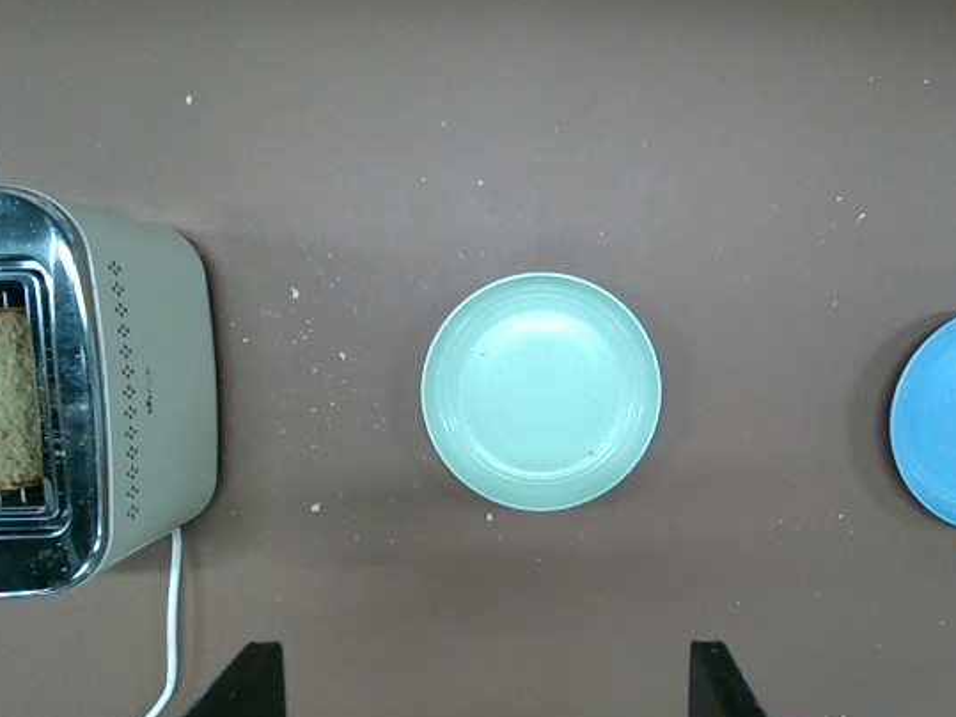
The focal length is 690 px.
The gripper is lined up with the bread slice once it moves 301 mm to the left and 25 mm up.
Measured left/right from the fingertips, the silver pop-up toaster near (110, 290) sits 252 mm to the left.
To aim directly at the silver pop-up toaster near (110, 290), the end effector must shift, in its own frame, up.
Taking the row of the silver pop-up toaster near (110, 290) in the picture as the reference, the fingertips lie below it.
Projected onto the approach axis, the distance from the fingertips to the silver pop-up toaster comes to 269 mm.
